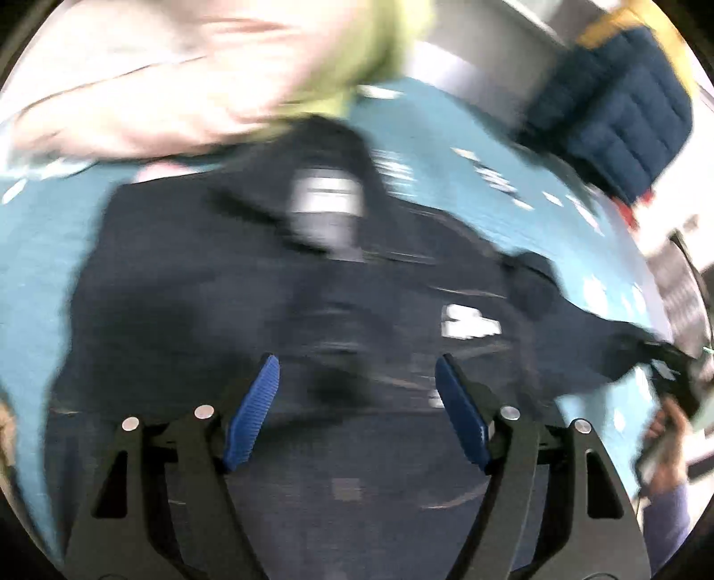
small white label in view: yes
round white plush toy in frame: no
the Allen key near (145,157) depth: can't see any Allen key
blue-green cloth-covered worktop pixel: (446,147)
